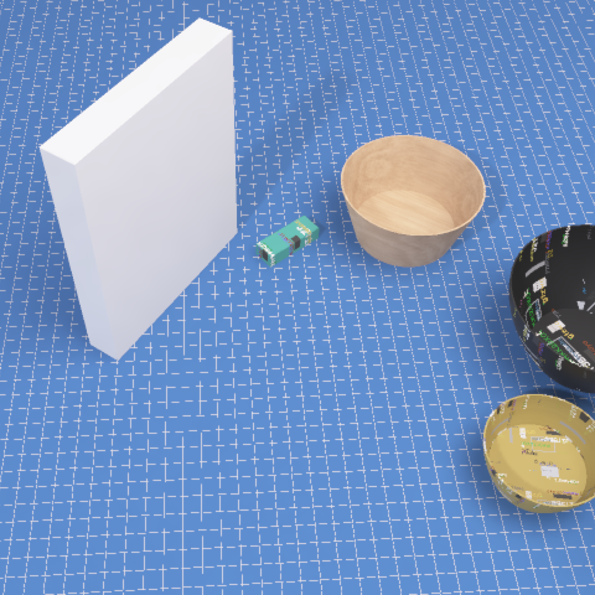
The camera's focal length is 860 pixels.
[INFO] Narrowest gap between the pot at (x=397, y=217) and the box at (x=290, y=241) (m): 0.03 metres
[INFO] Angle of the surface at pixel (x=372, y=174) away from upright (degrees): 16°
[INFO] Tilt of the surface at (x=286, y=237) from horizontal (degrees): 1°
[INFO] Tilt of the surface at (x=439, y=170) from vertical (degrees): 16°
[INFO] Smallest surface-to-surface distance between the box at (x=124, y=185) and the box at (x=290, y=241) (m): 0.03 metres
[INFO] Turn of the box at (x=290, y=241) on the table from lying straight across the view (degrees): 40°
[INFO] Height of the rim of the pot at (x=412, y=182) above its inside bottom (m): 0.05 metres
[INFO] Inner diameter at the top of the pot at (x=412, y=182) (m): 0.12 metres
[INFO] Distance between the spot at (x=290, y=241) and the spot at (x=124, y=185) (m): 0.20 metres
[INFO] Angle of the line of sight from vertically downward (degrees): 39°
